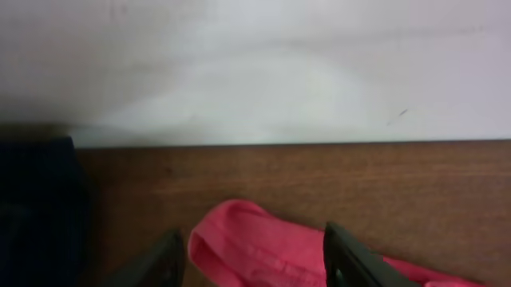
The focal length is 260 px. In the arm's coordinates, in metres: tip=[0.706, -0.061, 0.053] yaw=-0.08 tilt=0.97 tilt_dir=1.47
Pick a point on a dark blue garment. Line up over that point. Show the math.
Dark blue garment: at (45, 202)
Where the gripper would land: (250, 251)
Offset right in the picture ≈ -0.097 m
Offset up in the picture ≈ 0.016 m
Picture right, in the arm's axes = (cos(yaw), sin(yaw)) = (cos(-0.08), sin(-0.08)) = (0.997, -0.080)
Picture up, in the arm's axes = (-sin(yaw), cos(yaw)) = (0.080, 0.997)
Move = offset right * picture right + offset up * picture up = -0.097 * (0.997, -0.080) + 0.016 * (0.080, 0.997) = (-0.095, 0.024) m
Target = tip + move = (0.706, -0.061) + (-0.095, 0.024) = (0.611, -0.037) m
Distance to move = sqrt((-0.095)^2 + 0.024^2) = 0.098 m
Already lined up (within 0.02 m)? 0.098 >= 0.02, so no
